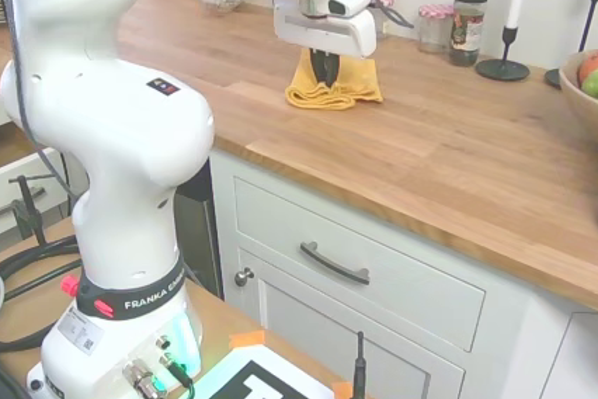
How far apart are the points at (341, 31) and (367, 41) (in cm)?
4.7
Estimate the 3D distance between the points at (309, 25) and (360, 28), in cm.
11.1
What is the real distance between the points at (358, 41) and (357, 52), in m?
0.024
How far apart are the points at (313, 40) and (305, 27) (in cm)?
2.6
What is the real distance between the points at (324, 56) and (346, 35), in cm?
7.6
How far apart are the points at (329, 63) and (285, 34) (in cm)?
9.9
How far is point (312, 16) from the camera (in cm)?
91.8
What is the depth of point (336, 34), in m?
0.923
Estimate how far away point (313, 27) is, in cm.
95.0
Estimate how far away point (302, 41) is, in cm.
98.2
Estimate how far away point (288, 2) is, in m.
0.963
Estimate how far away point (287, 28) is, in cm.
99.1
